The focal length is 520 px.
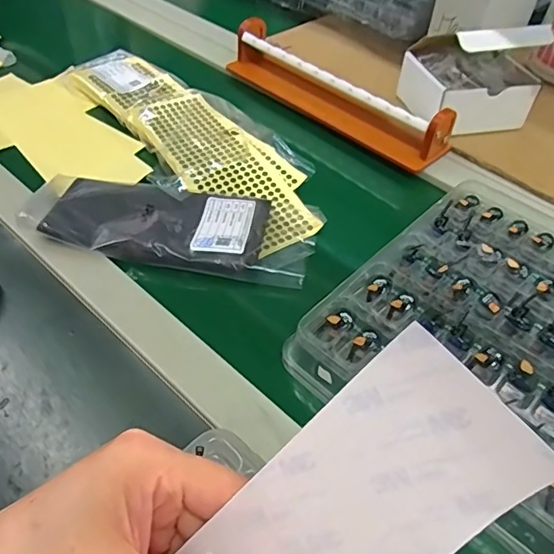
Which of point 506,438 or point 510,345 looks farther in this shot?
point 510,345

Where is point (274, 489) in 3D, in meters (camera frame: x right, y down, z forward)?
(-0.001, 0.074, 0.181)

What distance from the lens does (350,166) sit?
62.9 centimetres

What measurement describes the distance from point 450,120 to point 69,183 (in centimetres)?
38.2

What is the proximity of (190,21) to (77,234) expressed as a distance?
0.530m

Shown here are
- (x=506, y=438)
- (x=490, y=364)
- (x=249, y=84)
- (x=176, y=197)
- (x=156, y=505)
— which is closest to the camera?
(x=506, y=438)

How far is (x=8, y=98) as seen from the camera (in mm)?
615

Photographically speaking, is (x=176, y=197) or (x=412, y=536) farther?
(x=176, y=197)

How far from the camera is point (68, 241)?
0.434m

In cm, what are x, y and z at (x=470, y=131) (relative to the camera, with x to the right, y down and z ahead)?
(21.8, -16.3, 58.1)

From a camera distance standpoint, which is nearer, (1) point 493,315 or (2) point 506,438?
(2) point 506,438

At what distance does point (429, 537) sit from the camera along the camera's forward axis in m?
0.168

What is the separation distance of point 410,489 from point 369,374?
40 millimetres

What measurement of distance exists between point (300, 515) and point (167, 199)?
35.8 cm

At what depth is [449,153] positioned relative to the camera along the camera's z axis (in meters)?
0.554

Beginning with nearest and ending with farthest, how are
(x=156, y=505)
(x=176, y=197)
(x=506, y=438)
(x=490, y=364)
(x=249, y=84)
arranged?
(x=506, y=438), (x=156, y=505), (x=490, y=364), (x=176, y=197), (x=249, y=84)

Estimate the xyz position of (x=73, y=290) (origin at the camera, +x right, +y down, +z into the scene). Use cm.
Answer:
(-16.6, 1.1, 42.0)

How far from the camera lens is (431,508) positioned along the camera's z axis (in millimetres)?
167

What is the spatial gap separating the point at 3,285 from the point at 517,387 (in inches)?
15.81

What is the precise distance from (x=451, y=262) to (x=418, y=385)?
287 millimetres

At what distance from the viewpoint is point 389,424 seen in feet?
0.552

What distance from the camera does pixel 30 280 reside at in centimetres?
42.7

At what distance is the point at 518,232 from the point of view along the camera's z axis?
0.456 m
